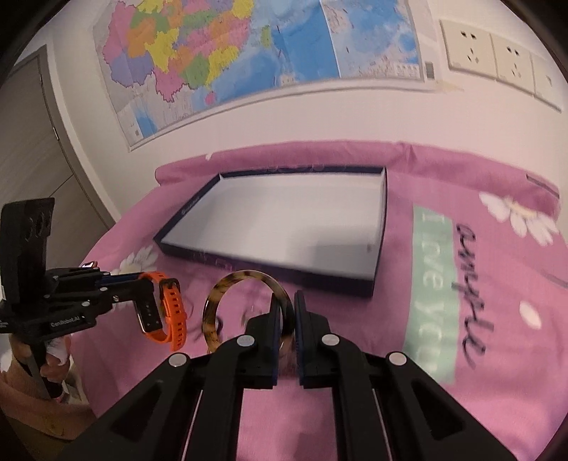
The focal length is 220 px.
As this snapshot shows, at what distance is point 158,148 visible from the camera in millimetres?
552

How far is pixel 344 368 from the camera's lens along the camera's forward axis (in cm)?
6.3

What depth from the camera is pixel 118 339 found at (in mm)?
198

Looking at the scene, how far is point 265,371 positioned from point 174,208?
1.351 feet

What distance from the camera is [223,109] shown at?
38.4cm

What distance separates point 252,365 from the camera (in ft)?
0.228

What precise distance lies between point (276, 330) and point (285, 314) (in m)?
0.030

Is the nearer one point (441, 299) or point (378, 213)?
point (441, 299)

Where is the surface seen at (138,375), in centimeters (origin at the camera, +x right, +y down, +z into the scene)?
(-15.5, 13.7, 16.1)

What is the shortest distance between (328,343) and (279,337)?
0.021m

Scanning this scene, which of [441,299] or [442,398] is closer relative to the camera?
[442,398]

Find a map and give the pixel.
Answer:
(249, 53)

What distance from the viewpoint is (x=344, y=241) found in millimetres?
228

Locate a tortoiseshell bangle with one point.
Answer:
(227, 294)

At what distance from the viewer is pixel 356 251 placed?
0.704 feet

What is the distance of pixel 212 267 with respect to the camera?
0.249 meters

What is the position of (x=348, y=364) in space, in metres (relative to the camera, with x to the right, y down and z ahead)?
(0.022, 0.041, 0.065)

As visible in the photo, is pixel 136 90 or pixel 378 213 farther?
pixel 136 90

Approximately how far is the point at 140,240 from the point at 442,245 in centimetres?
47.2
